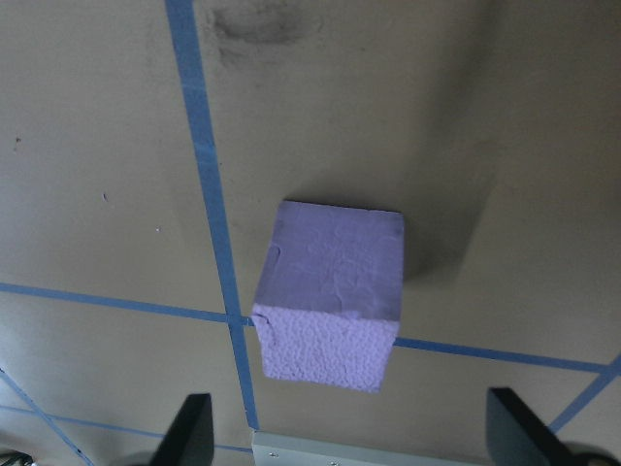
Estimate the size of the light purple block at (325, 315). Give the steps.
Real size ≈ 8.1 cm
Opposite edges: (319, 382), (337, 206)
Size in pixels = √((337 - 319)² + (382 - 206)²) = 177 px
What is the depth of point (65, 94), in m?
0.189
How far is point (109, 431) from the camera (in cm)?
50.1
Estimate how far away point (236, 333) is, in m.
0.307
